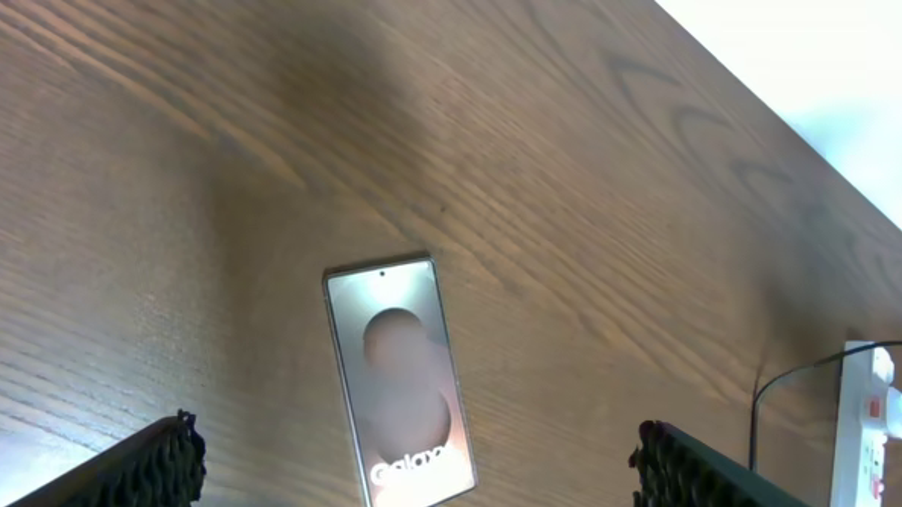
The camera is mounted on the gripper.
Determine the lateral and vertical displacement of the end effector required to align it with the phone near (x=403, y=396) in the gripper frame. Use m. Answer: You'd move 0.017 m to the left and 0.142 m down.
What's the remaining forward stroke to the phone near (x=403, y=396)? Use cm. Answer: 18.4 cm.
